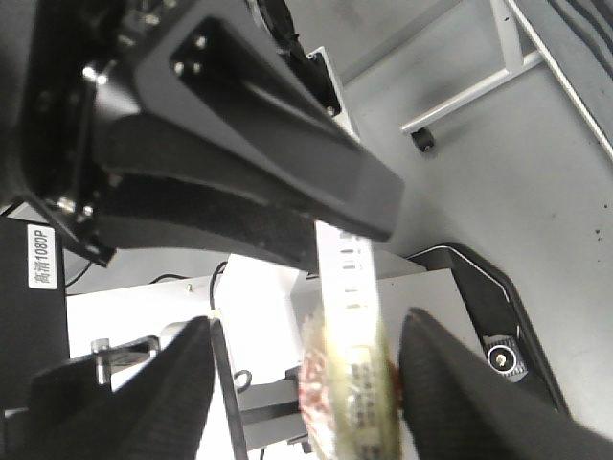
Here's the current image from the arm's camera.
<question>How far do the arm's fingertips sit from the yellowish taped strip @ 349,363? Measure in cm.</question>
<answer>Measured from the fingertips, the yellowish taped strip @ 349,363 is 1.5 centimeters away.</answer>
